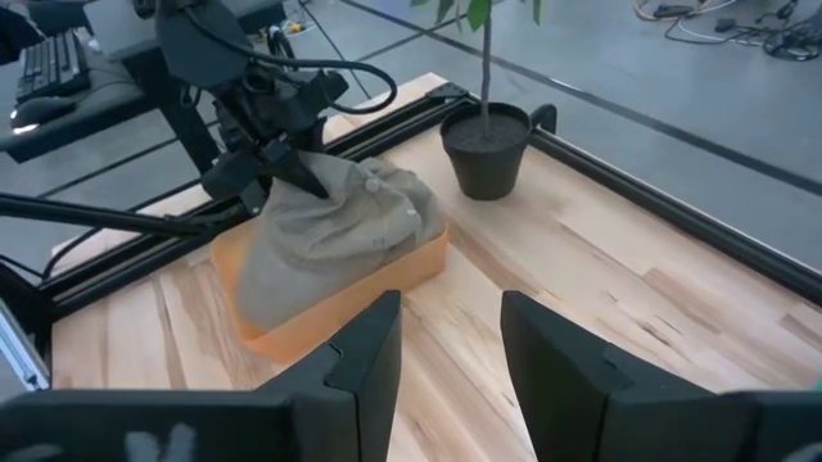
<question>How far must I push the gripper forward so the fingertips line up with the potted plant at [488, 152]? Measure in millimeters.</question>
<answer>about 425mm</answer>
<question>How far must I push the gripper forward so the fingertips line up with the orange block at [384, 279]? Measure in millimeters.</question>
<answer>about 324mm</answer>
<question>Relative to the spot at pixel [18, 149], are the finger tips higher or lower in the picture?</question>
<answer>lower</answer>
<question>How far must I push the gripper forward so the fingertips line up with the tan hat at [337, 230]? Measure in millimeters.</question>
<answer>about 330mm</answer>
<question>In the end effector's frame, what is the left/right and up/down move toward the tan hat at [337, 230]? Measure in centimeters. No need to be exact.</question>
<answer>9cm to the left, 10cm down</answer>
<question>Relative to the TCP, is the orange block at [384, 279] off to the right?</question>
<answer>nope</answer>
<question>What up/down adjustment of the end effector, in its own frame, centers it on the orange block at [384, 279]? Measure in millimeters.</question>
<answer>157mm down</answer>
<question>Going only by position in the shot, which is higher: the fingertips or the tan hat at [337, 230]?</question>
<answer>the tan hat at [337, 230]</answer>
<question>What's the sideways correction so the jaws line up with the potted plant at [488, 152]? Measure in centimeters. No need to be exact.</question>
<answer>8cm to the right</answer>
